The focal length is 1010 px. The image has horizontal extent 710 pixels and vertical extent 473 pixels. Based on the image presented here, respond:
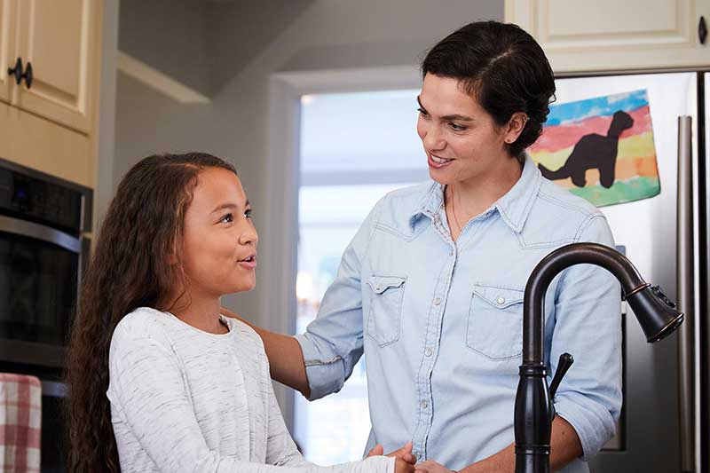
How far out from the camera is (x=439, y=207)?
66.5 inches

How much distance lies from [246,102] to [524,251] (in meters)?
2.89

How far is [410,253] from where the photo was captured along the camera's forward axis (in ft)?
5.50

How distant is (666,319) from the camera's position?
105 centimetres

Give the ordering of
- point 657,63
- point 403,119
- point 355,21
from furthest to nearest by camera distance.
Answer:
point 403,119 > point 355,21 > point 657,63

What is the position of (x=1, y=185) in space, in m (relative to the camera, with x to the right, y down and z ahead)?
(-0.92, -0.13, 2.61)

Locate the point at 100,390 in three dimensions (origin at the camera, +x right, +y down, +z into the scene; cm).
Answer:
(-33, 20, 132)

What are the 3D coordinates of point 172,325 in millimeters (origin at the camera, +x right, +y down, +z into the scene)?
(-240, 117, 1324)

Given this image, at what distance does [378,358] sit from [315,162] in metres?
6.58

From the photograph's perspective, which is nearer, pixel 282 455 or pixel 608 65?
pixel 282 455

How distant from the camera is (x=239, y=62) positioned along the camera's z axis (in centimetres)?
435

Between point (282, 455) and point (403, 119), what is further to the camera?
point (403, 119)

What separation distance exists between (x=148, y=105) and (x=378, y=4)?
111 centimetres

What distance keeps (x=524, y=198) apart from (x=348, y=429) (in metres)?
6.85

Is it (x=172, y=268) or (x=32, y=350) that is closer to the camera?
(x=172, y=268)

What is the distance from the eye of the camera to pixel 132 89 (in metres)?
4.46

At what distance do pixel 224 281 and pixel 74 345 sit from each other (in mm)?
226

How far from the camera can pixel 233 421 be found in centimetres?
131

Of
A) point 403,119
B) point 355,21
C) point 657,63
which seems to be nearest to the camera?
point 657,63

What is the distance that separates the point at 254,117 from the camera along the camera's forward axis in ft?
14.1

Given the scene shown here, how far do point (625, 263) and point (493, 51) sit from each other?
60 cm

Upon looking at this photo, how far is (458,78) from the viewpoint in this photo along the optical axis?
1578 mm

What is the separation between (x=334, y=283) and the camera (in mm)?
1774
